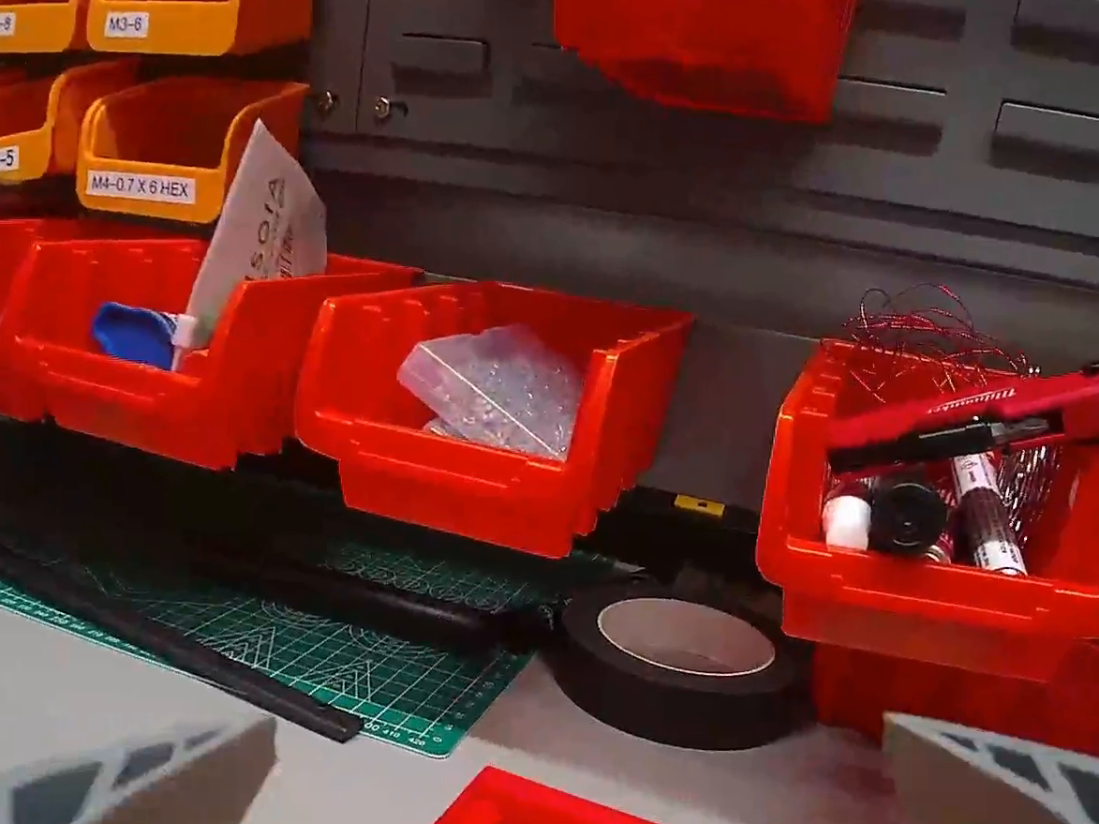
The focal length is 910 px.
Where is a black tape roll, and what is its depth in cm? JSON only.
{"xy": [667, 668], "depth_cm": 36.2}
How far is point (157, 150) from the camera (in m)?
0.47
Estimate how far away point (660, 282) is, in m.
0.45
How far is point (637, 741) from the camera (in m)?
0.35
